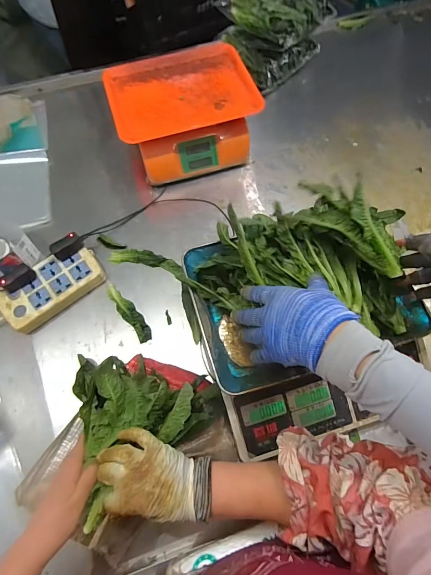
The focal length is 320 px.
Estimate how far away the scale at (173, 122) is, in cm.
71.2
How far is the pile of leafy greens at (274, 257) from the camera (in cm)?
44.9
